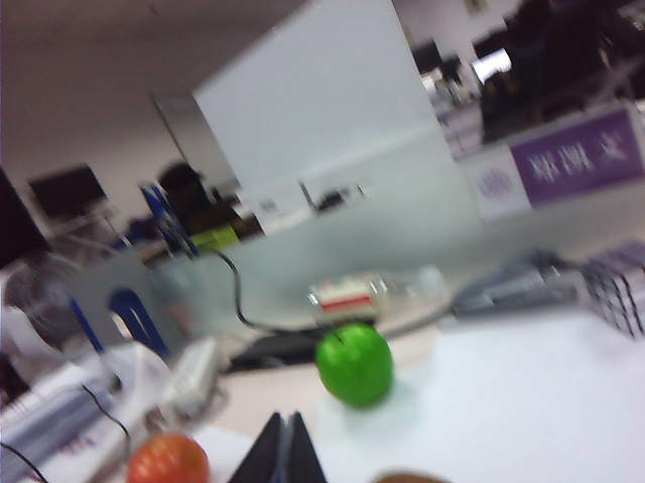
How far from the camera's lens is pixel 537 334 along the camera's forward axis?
0.47 metres

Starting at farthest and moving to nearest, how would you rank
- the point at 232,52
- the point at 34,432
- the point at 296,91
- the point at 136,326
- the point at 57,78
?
the point at 232,52 > the point at 57,78 > the point at 136,326 > the point at 296,91 > the point at 34,432

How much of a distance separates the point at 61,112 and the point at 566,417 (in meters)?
4.62

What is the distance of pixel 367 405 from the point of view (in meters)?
0.49

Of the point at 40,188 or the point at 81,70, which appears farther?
the point at 81,70

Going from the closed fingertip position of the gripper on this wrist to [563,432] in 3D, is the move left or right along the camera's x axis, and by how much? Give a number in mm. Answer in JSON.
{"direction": "right", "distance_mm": 186}

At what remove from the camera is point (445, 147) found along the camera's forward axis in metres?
0.71

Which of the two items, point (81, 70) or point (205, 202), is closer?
point (205, 202)

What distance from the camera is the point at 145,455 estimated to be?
0.45 meters

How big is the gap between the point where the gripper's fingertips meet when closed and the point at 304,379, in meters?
0.53

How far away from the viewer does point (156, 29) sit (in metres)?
4.80

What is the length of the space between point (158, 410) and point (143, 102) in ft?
15.12

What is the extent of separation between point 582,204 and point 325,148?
1.490 feet

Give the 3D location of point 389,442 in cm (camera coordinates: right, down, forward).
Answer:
(5.6, 18.6, 42.2)

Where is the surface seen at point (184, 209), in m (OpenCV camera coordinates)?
(-0.759, -0.160, 2.429)

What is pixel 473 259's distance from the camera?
2.048 ft

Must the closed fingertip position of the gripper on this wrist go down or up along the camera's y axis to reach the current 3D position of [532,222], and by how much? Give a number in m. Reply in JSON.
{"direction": "up", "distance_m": 0.058}

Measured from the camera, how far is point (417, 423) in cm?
42.8

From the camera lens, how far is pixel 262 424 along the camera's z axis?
0.55 metres

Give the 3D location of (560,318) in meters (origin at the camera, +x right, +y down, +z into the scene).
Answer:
(0.242, 0.082, 0.480)

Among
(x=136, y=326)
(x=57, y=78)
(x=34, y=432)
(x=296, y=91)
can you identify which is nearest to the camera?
(x=34, y=432)

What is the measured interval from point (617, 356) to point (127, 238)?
425.8 centimetres

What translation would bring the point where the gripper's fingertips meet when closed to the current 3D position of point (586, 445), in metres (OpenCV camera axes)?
(0.192, 0.109, 0.231)

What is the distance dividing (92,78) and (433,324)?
4.69 m

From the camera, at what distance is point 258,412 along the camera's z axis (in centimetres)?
58.0

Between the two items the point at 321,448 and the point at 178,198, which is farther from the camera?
the point at 178,198

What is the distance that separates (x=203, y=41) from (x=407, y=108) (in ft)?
17.66
